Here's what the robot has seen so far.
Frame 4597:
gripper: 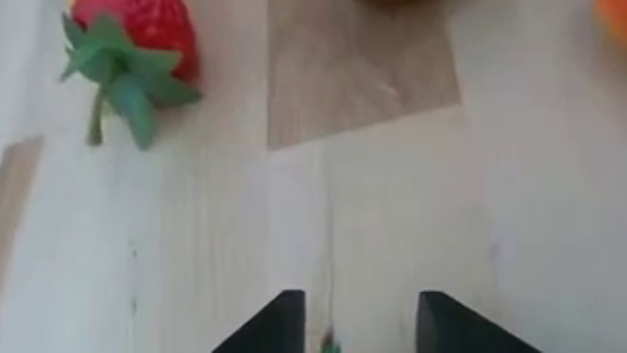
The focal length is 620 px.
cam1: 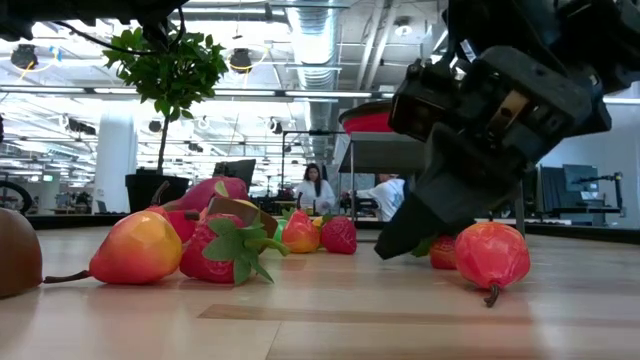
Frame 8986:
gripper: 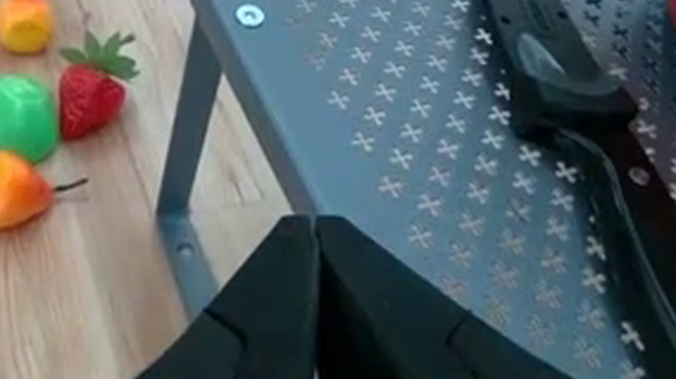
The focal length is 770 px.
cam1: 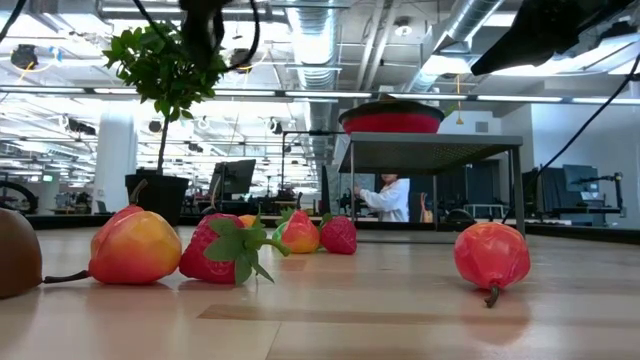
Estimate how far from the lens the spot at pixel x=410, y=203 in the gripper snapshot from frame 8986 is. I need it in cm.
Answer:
In camera coordinates, the spot at pixel x=410, y=203 in the gripper snapshot from frame 8986 has a depth of 20.9 cm.
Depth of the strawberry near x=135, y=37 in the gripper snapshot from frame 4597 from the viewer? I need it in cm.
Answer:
The depth of the strawberry near x=135, y=37 in the gripper snapshot from frame 4597 is 15.0 cm.
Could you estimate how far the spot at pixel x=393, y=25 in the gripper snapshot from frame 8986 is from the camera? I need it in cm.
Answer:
The picture puts the spot at pixel x=393, y=25 in the gripper snapshot from frame 8986 at a depth of 25.2 cm.
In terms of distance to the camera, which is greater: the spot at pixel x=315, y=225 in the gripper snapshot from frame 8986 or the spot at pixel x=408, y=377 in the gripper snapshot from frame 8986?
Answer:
From the camera's viewpoint, the farther of the spot at pixel x=315, y=225 in the gripper snapshot from frame 8986 and the spot at pixel x=408, y=377 in the gripper snapshot from frame 8986 is the spot at pixel x=315, y=225 in the gripper snapshot from frame 8986.
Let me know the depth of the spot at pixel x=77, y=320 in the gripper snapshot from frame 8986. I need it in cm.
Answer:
The distance from the camera to the spot at pixel x=77, y=320 in the gripper snapshot from frame 8986 comes out to 30.5 cm.
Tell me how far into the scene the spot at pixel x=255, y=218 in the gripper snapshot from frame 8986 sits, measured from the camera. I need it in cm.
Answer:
The distance from the camera to the spot at pixel x=255, y=218 in the gripper snapshot from frame 8986 is 35.9 cm.
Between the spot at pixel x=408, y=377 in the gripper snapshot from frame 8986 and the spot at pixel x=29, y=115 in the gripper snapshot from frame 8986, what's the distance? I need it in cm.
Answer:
The segment joining the spot at pixel x=408, y=377 in the gripper snapshot from frame 8986 and the spot at pixel x=29, y=115 in the gripper snapshot from frame 8986 has a length of 30.8 cm.
